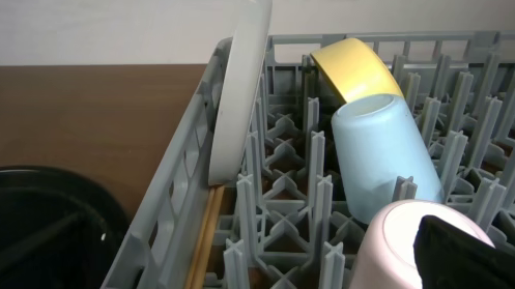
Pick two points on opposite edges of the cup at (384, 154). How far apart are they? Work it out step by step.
Actual size ≈ 6.5 cm
Edges: (340, 168), (423, 143)
Apparent size = √((423 − 340)² + (168 − 143)²) = 87 px
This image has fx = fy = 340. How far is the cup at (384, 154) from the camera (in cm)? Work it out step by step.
Distance = focal length × actual size / apparent size = 340 × 6.5 / 87 = 25.4 cm
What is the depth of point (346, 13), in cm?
57.4
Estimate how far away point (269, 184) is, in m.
0.344
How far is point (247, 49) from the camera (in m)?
0.216
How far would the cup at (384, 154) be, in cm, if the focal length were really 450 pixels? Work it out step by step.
Distance = focal length × actual size / apparent size = 450 × 6.5 / 87 = 33.6 cm
